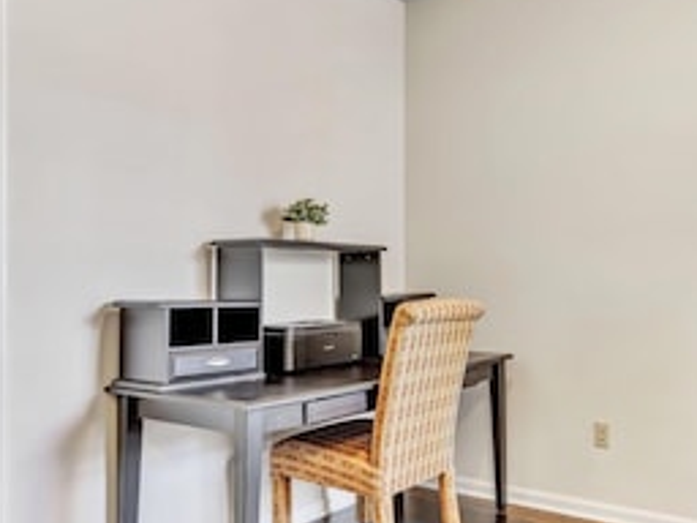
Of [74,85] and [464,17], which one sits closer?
[74,85]

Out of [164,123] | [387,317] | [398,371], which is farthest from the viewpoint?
[387,317]

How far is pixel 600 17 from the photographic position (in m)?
3.02

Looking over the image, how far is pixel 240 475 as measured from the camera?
2.14 metres

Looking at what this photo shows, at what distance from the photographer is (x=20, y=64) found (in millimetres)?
2495

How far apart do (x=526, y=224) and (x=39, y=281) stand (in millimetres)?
1998

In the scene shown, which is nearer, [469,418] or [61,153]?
[61,153]

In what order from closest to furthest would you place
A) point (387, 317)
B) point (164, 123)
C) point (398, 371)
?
point (398, 371), point (164, 123), point (387, 317)

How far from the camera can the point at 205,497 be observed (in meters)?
2.91

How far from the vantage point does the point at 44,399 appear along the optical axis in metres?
2.52

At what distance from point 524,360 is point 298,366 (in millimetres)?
1110

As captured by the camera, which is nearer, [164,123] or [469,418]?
[164,123]

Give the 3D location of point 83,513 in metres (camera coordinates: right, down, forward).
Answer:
(-0.84, 0.86, 2.60)

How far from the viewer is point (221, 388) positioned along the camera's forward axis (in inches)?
98.3

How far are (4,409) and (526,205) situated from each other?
221cm

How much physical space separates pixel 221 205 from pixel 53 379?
0.89 m

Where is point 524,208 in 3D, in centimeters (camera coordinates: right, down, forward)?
(89, -26, 329)

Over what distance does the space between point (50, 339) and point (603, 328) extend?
2.13 m

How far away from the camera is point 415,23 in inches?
151

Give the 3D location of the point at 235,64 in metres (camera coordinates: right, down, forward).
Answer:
(-0.41, -0.81, 3.06)

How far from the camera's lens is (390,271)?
377cm

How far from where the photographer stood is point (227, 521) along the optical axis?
117 inches

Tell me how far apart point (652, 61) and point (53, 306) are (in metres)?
2.49
